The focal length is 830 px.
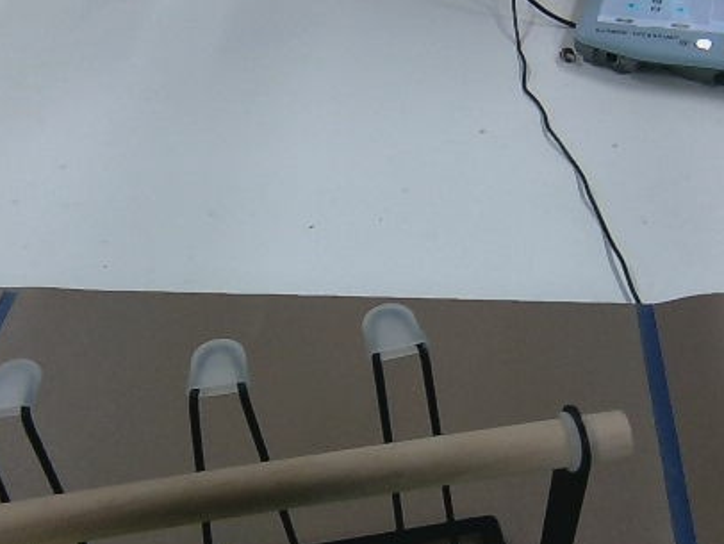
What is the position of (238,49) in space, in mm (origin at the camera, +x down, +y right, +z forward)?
(-250, -139, 947)

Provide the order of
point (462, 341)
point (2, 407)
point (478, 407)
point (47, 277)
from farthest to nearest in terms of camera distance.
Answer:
1. point (47, 277)
2. point (462, 341)
3. point (478, 407)
4. point (2, 407)

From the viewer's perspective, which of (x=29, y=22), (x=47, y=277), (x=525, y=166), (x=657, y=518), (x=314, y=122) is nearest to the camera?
(x=657, y=518)

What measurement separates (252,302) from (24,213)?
1.147ft

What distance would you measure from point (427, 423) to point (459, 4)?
670 mm

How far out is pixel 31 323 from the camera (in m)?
0.52

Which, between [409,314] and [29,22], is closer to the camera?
[409,314]

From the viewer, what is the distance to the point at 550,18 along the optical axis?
0.95 meters

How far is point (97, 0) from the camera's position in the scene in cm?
105.0

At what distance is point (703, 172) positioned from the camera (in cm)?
75.0

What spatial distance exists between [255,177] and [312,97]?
13.6 centimetres

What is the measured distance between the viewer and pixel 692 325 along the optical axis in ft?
1.59

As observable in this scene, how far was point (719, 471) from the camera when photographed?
419 millimetres

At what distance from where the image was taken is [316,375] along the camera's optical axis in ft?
1.57

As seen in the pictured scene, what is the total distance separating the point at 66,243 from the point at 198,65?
29.3 centimetres

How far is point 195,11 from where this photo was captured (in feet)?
3.33

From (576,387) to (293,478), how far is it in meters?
0.27

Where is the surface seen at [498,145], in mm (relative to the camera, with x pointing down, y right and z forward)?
(-120, 129, 795)

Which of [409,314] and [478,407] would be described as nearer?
[409,314]

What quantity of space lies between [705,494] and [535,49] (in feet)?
2.00

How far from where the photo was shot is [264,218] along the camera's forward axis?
0.74 metres

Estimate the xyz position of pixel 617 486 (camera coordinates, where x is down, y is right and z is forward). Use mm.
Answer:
(109, 130, 417)
